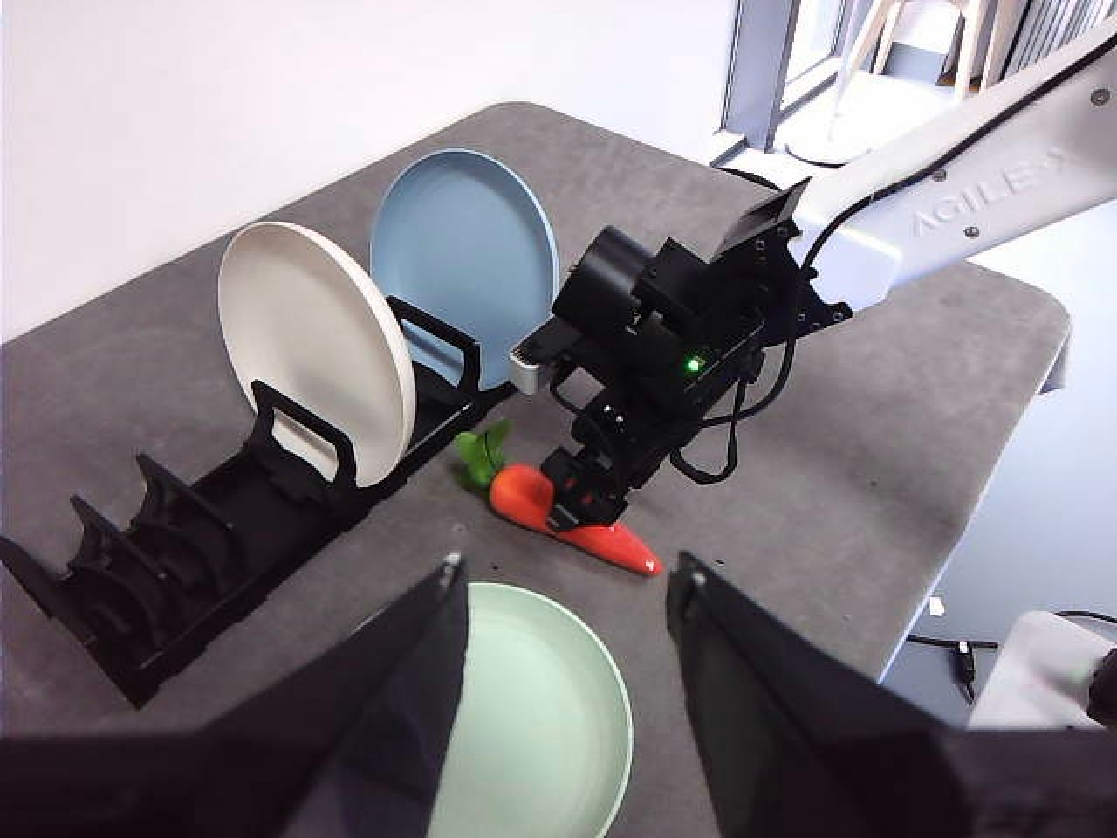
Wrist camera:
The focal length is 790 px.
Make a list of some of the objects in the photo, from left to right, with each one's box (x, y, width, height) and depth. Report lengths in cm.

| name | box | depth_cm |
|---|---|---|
| black dish rack | [0, 297, 513, 410] | 53.3 |
| white plate | [218, 222, 197, 265] | 60.9 |
| blue plate | [370, 148, 188, 241] | 69.7 |
| light green plate | [428, 583, 206, 255] | 49.5 |
| red toy carrot | [489, 464, 174, 110] | 59.0 |

